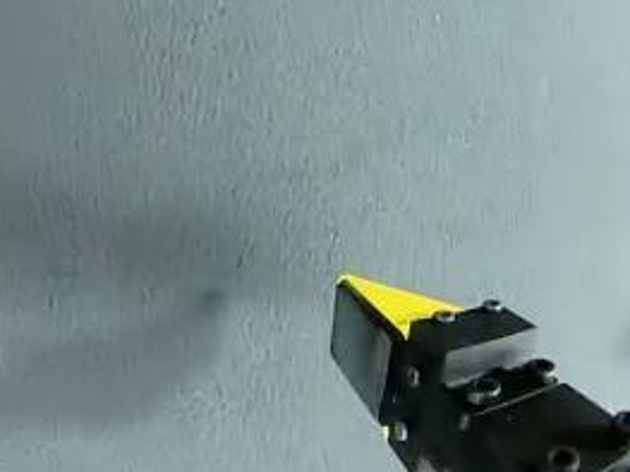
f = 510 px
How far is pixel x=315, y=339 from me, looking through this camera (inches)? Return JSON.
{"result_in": 5.9}

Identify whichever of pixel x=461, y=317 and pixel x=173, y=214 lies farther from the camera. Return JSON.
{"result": "pixel x=173, y=214"}

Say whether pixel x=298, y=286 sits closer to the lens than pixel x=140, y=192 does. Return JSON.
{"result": false}

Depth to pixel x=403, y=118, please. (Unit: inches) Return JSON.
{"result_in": 5.5}

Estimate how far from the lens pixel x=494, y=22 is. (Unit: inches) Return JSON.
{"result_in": 5.7}

